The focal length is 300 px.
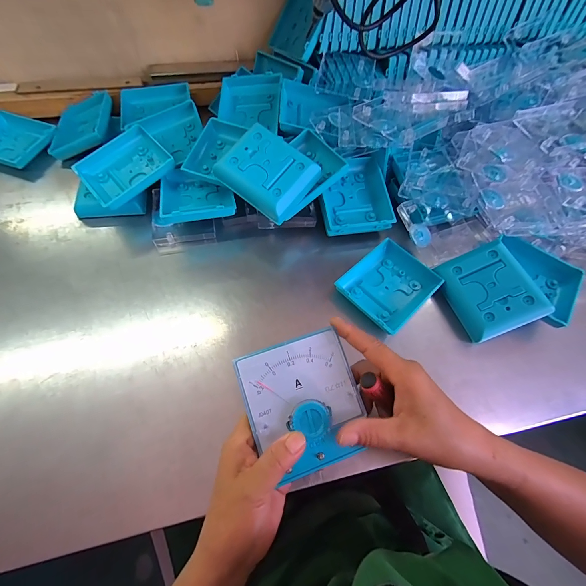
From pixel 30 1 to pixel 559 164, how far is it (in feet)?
2.647

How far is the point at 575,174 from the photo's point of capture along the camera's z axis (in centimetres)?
41.8

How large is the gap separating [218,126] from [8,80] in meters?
0.396

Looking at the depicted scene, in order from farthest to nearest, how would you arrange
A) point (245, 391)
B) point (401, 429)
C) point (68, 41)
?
point (68, 41) > point (245, 391) > point (401, 429)

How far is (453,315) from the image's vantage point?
1.288 ft

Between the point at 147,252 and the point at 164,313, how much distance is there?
101mm

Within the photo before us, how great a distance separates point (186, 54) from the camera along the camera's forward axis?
1.817ft

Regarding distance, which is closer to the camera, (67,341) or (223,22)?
(67,341)

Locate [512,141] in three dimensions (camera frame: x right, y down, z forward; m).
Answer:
(0.317, -0.219, 0.436)

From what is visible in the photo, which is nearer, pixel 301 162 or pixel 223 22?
pixel 301 162

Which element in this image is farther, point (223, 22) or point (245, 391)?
point (223, 22)

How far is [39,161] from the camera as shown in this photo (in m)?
0.490

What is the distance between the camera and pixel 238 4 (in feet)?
1.683

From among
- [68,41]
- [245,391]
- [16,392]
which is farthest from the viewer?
[68,41]

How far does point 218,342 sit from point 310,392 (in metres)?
0.142

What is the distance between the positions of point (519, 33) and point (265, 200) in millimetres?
537

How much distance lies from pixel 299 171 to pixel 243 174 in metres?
0.070

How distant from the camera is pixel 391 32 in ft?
1.596

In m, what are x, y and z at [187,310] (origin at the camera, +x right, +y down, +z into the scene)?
(-0.132, 0.022, 0.378)

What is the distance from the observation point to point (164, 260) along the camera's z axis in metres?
0.413

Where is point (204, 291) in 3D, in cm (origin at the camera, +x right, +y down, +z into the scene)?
(-11.4, -0.2, 39.1)

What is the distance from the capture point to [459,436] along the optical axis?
0.774ft

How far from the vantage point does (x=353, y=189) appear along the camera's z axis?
0.450m
